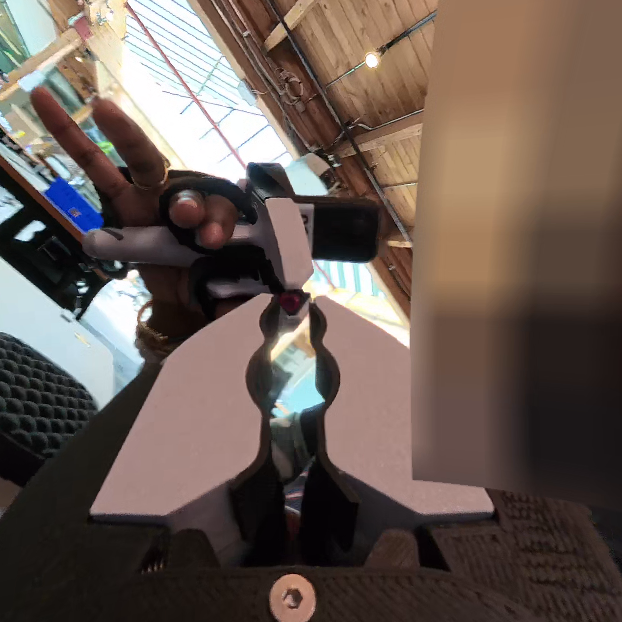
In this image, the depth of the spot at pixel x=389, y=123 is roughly 3.76 metres.
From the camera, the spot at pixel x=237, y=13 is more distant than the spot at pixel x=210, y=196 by 3.63 metres.
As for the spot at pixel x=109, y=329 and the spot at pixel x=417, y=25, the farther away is the spot at pixel x=109, y=329.
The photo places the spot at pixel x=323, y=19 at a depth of 3.57 metres.
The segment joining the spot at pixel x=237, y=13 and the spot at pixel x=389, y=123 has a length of 1.78 metres.
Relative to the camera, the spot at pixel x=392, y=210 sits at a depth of 4.32 metres.
